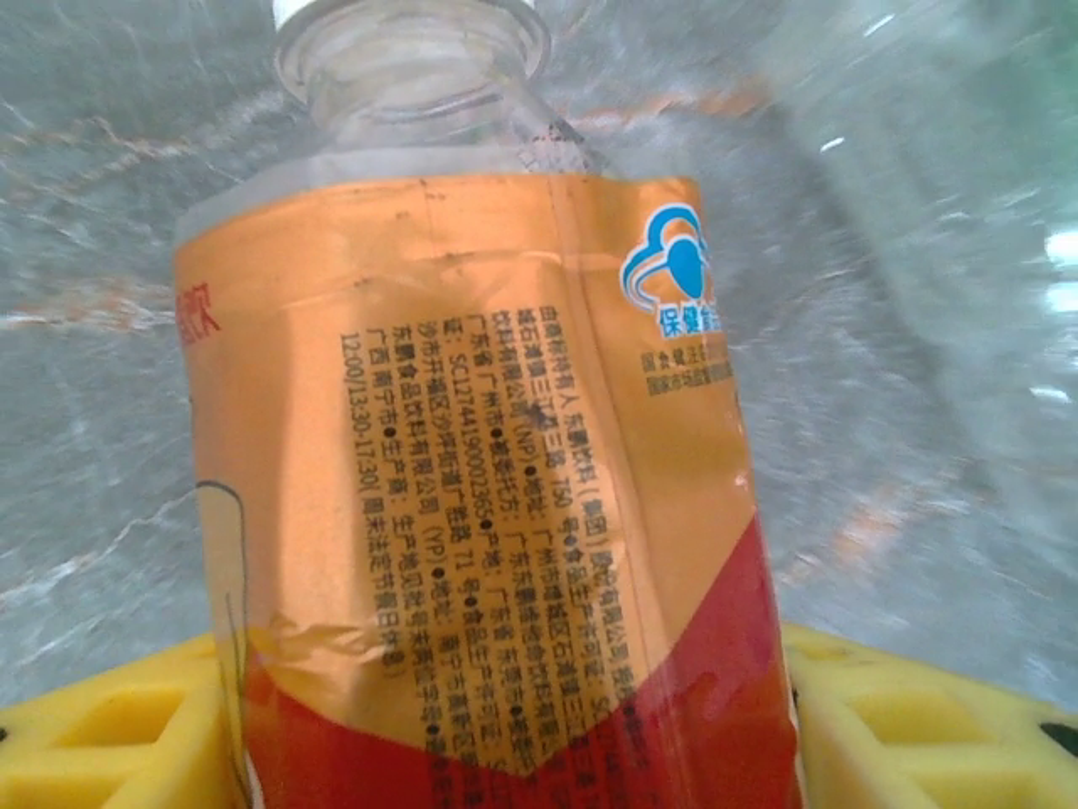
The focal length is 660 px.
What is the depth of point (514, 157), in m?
0.07
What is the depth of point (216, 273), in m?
0.06
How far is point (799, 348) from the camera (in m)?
0.14
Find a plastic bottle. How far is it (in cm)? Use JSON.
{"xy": [489, 563], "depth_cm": 5.7}
